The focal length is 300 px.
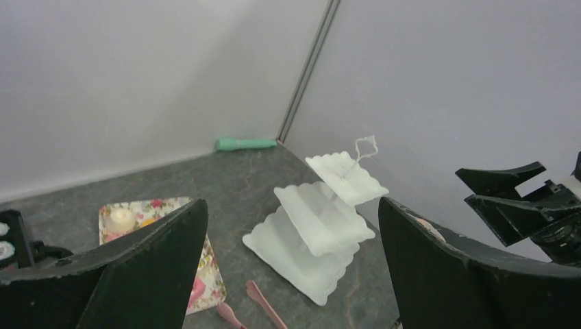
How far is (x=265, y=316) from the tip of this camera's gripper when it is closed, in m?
0.551

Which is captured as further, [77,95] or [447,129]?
[447,129]

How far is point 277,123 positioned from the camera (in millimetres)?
1149

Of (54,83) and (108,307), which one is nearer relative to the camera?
(108,307)

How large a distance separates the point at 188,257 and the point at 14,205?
2.382 ft

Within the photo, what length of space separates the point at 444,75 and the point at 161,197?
797 millimetres

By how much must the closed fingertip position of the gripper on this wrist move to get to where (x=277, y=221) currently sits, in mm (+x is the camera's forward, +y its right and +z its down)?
(667, -48, 134)

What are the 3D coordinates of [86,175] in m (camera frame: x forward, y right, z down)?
(0.717, -0.510, 0.025)

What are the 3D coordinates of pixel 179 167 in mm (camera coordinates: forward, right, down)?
(860, -335, 6)

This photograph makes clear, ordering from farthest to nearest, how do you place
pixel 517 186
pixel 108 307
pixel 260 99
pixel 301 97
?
pixel 301 97
pixel 260 99
pixel 517 186
pixel 108 307

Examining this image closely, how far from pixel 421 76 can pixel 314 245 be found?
0.544m

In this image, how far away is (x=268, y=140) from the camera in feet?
3.591

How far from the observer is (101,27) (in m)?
0.562

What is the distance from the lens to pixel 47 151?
2.070 ft

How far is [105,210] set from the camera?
0.651 m

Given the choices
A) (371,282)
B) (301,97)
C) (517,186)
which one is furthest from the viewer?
(301,97)

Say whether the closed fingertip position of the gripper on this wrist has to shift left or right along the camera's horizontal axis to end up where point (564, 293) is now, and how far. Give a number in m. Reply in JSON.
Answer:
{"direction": "right", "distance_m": 0.046}

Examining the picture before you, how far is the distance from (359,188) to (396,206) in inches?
20.73

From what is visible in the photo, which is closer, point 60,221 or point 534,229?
point 534,229

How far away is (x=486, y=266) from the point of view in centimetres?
6.5

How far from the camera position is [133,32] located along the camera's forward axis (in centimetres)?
60.6

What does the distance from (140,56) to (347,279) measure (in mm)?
720

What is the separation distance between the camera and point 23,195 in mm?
632

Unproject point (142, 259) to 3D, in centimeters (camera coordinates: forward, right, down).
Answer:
(8.5, -4.4, 2.7)

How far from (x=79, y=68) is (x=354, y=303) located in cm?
78.3

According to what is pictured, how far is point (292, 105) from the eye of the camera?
1125mm

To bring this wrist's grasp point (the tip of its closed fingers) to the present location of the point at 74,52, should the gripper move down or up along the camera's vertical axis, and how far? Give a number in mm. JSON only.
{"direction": "up", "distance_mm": 233}
